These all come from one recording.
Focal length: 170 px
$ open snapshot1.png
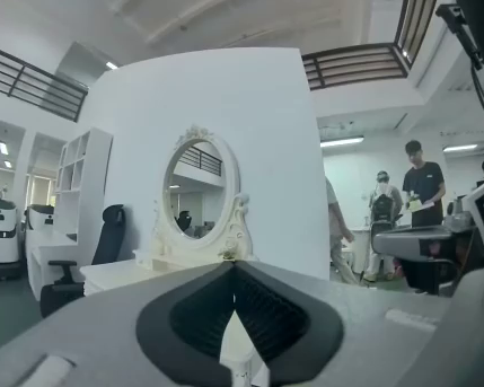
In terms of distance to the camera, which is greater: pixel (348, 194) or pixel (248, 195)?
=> pixel (348, 194)
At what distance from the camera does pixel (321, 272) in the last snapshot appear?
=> approximately 66 cm
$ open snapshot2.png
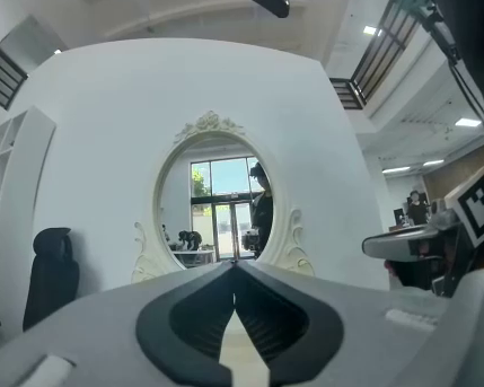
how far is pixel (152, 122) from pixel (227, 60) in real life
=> approximately 59 cm
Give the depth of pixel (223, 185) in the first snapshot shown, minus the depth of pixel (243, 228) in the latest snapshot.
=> 26 cm
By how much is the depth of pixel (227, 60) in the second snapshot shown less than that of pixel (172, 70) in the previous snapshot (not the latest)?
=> 41 cm
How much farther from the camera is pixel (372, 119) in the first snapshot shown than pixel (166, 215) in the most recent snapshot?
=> 168 cm
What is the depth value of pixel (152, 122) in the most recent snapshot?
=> approximately 75 cm
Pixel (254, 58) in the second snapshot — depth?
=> approximately 85 cm
